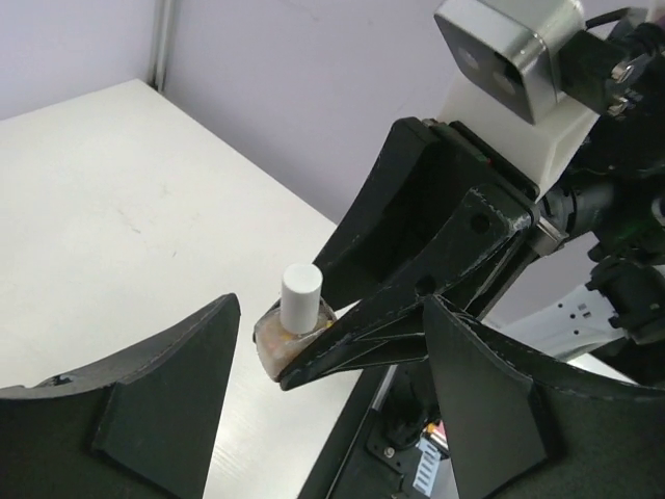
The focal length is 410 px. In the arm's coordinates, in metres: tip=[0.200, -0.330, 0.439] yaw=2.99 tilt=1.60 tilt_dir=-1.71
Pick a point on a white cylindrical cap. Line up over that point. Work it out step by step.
White cylindrical cap: pixel (301, 280)
Going straight down, the gripper lands at: (294, 350)
Error right in the picture ~ -0.009 m
Error up in the picture ~ 0.013 m
Picture right, in the arm's axes = (cos(yaw), sin(yaw)) = (cos(2.99), sin(2.99)) = (-0.989, 0.151)
Picture up, in the arm's axes = (-sin(yaw), cos(yaw)) = (-0.151, -0.989)
Move = error right * picture right + error up * picture up = -0.009 * (-0.989, 0.151) + 0.013 * (-0.151, -0.989) = (0.007, -0.014) m
Goal = tip + move = (0.200, -0.330) + (0.007, -0.014) = (0.207, -0.344) m
Distance to move = sqrt(0.007**2 + (-0.014)**2) = 0.016 m
Lined up before the move (within 0.02 m)? 0.016 < 0.02, so yes
